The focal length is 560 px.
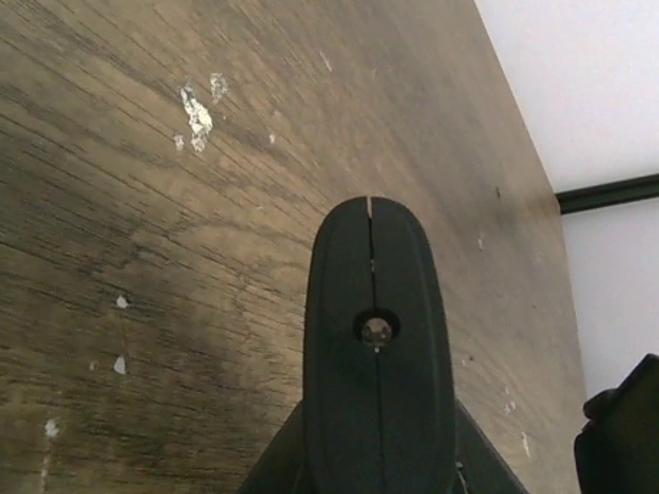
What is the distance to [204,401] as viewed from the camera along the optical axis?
0.420ft

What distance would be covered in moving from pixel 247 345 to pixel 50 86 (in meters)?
0.073

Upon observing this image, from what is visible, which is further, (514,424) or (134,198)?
(514,424)

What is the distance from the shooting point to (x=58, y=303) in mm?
101

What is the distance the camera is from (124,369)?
0.364 feet

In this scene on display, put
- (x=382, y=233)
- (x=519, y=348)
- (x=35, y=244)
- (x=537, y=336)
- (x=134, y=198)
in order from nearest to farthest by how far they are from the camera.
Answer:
(x=382, y=233)
(x=35, y=244)
(x=134, y=198)
(x=519, y=348)
(x=537, y=336)

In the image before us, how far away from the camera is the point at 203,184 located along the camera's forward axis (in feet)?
0.458

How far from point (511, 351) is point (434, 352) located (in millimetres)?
367

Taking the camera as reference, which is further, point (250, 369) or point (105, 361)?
point (250, 369)

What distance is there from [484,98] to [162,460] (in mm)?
446

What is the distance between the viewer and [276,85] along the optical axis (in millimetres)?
178

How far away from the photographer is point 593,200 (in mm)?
891

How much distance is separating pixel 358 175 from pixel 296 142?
4.5cm

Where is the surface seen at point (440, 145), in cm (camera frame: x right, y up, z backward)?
(6.7, 6.1, -33.2)

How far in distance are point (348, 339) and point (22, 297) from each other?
6.2 cm

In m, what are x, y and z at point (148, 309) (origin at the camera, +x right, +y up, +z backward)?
(-0.037, -0.013, -0.119)

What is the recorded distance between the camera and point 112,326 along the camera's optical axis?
0.111 meters

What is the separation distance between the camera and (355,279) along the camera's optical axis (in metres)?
0.068

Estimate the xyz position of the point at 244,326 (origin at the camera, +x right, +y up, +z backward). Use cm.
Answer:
(-2.1, -2.0, -14.5)

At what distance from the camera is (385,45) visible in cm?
27.8

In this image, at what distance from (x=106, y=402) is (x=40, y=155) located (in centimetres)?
4.6

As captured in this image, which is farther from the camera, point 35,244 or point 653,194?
point 653,194

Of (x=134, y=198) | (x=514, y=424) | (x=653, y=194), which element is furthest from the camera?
(x=653, y=194)
